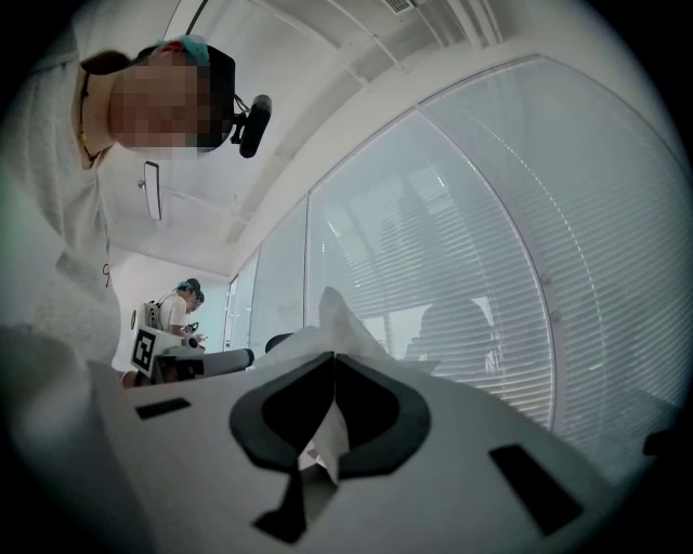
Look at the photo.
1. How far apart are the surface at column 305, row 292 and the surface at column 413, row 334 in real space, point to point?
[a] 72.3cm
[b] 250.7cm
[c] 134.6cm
[a]
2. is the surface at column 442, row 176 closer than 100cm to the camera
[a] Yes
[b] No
[a]
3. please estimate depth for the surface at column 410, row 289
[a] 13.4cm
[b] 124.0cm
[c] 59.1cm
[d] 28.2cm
[c]
